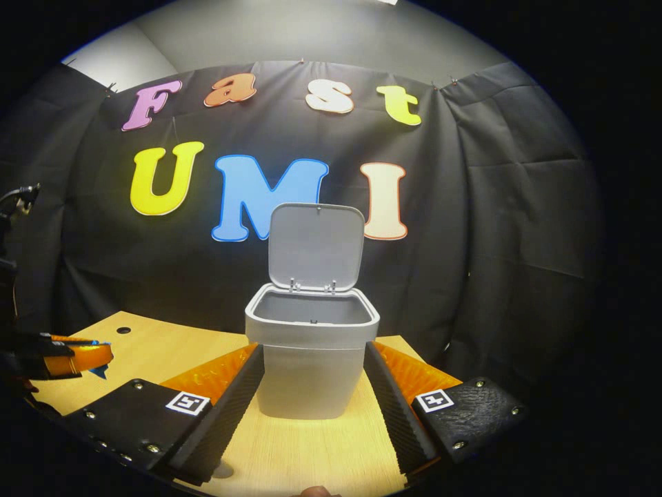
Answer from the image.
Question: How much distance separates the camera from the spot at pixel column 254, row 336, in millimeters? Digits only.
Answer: 263

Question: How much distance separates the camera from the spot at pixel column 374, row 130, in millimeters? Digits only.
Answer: 683

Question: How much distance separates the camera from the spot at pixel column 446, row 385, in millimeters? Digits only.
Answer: 77

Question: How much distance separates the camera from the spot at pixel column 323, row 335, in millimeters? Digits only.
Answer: 266

